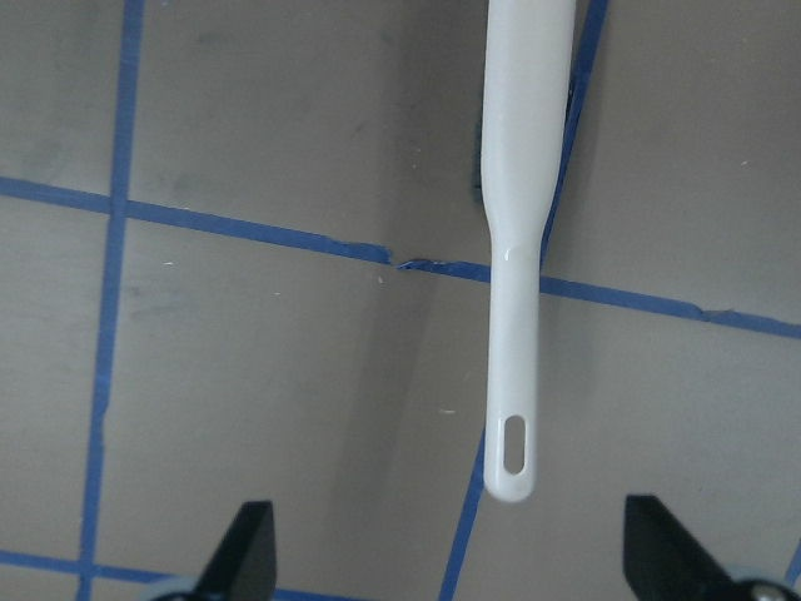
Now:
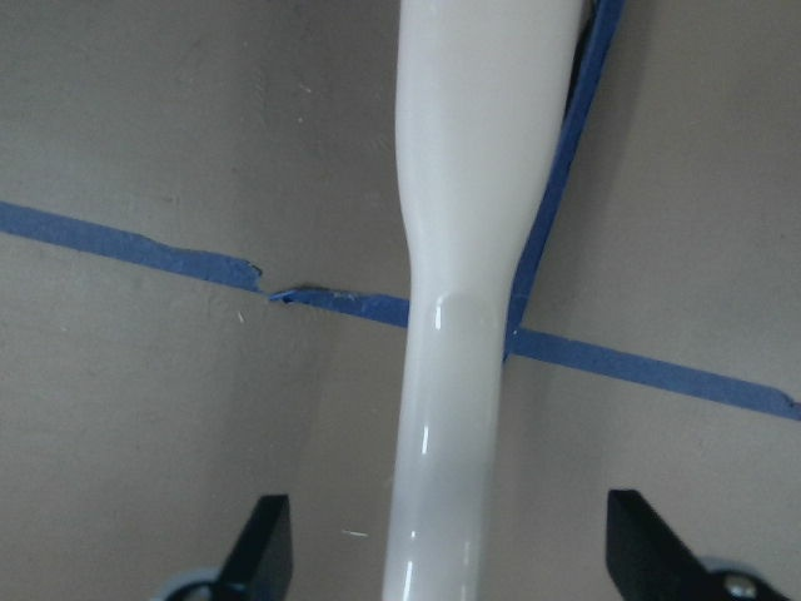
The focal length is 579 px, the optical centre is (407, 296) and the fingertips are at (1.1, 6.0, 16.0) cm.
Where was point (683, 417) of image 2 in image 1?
[639, 324]
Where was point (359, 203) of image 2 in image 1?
[446, 210]
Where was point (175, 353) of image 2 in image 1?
[343, 303]
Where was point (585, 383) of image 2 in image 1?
[579, 307]
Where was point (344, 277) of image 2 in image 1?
[439, 252]
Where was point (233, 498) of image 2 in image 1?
[374, 393]
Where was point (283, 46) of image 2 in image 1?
[405, 127]
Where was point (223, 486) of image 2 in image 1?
[368, 386]
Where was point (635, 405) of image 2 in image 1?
[610, 318]
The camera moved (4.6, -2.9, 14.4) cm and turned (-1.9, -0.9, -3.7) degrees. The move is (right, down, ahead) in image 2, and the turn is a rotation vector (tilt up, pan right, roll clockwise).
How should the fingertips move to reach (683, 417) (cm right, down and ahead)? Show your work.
Match in image 1: (639, 324)
Lens distortion: small
With the camera's turn undone = (639, 324) rotated by (1.9, 0.9, 3.7) degrees = (648, 320)
Shift in y = 320 - 417 = -97 px
Pixels from centre = 320 - 296 = 24 px
Depth = (focal length * move down - pixels from centre * move ahead) / shift = (579 * (-2.9) - 24 * 14.4) / (-97) = (-1679.1 - 345.6) / (-97) = -2024.7 / (-97) = 20.9 cm
Right of the camera = (x - centre x) * depth / focal length = (683 - 407) * 20.9 / 579 = 10.0 cm
Down from the camera = (y - centre y) * depth / focal length = (417 - 296) * 20.9 / 579 = 4.4 cm
Offset = (right, down, depth) - fingertips = (10.0, 4.4, 20.9) - (1.1, 6.0, 16.0) = (8.9, -1.6, 4.9) cm
Between the fingers? no
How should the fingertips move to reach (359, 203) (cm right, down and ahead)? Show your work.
Match in image 1: (446, 210)
Lens distortion: small
With the camera's turn undone = (446, 210) rotated by (1.9, 0.9, 3.7) degrees = (462, 193)
Shift in x = 462 - 359 = 103 px
Pixels from centre = 462 - 407 = 55 px
Depth = (focal length * move right - pixels from centre * move ahead) / shift = (579 * 4.6 - 55 * 14.4) / 103 = (2663.4 - 792) / 103 = 1871.4 / 103 = 18.2 cm
Right of the camera = (x - centre x) * depth / focal length = (359 - 407) * 18.2 / 579 = -1.5 cm
Down from the camera = (y - centre y) * depth / focal length = (203 - 296) * 18.2 / 579 = -2.9 cm
Offset = (right, down, depth) - fingertips = (-1.5, -2.9, 18.2) - (1.1, 6.0, 16.0) = (-2.6, -8.9, 2.2) cm
Between the fingers? no
